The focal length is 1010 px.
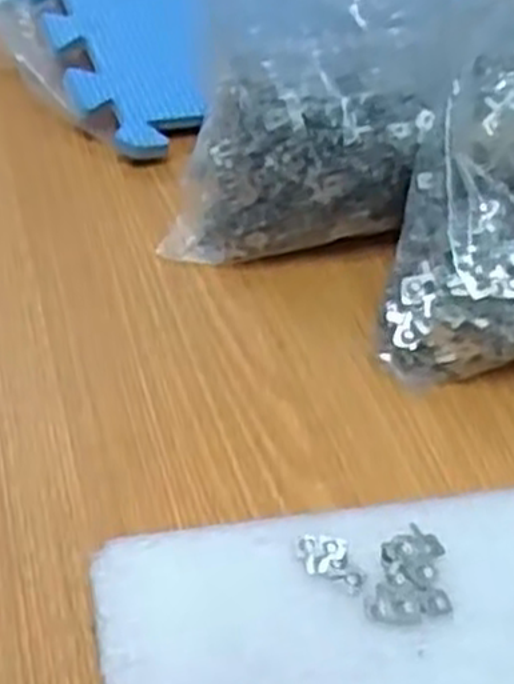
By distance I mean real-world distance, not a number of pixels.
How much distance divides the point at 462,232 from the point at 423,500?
0.11 m

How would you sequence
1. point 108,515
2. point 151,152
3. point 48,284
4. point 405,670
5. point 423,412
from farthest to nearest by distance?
point 151,152
point 48,284
point 423,412
point 108,515
point 405,670

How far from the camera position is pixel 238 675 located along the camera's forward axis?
1.020ft

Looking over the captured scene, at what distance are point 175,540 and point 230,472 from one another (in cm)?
4.4

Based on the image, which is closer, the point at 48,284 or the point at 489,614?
the point at 489,614

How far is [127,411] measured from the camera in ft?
1.30

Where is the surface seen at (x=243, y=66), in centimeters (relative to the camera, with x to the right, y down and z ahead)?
(-0.6, -12.0, 43.5)

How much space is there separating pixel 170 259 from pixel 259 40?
107mm

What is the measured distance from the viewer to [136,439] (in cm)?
38.8

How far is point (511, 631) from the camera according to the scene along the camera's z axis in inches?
12.96

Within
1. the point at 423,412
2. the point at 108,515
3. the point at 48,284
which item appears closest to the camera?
the point at 108,515

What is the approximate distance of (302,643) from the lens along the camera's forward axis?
1.056ft

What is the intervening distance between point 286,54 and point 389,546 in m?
0.21

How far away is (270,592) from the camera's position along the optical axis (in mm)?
332

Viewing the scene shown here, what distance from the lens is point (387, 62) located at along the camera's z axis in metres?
0.42

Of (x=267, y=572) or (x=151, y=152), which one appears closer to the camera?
(x=267, y=572)

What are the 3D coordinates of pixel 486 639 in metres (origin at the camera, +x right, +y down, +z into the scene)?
(0.073, 0.095, 0.327)

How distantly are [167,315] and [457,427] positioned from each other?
0.13 m

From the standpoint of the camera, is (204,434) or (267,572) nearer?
(267,572)

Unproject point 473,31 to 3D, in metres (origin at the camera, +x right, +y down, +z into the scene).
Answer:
(0.086, -0.123, 0.398)

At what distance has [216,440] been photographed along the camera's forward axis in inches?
15.31

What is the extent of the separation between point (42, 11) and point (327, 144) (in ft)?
0.87

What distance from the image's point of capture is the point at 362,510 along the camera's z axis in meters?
0.36
